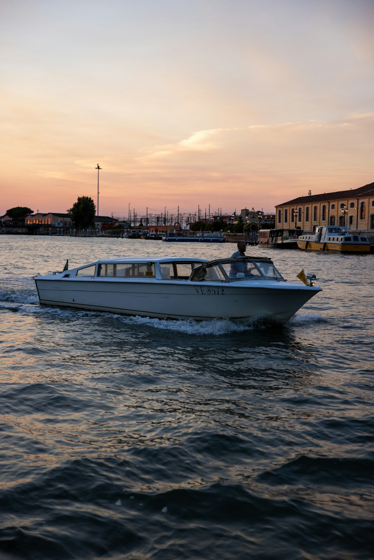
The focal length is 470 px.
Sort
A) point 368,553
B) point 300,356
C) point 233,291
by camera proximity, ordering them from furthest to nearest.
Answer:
point 233,291 > point 300,356 > point 368,553

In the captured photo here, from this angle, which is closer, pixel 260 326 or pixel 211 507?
pixel 211 507

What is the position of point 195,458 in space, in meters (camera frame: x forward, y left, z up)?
(5.38, -0.10, -2.07)

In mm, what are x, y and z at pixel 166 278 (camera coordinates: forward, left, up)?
(13312, 594, 43)

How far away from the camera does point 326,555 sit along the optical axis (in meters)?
3.84

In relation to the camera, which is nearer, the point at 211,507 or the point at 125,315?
the point at 211,507

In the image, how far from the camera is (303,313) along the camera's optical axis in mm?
15406

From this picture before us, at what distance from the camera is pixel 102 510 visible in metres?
4.41

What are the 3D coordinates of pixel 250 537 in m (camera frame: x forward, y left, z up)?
(4.05, -0.56, -2.25)

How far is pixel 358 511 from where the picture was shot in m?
4.39

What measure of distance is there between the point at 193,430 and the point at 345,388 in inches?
121

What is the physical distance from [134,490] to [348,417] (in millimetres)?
3353

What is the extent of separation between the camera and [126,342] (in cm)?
1123

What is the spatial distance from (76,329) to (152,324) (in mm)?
2082

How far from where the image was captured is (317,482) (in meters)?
4.93

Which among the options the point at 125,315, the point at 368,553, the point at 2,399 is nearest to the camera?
the point at 368,553

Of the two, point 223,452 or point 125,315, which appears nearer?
point 223,452

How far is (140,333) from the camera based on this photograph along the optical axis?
40.0ft

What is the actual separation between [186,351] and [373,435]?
16.3ft

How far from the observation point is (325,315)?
49.7ft

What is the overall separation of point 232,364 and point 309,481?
174 inches

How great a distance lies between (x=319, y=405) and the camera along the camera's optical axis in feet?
23.1

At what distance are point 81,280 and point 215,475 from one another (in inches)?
421
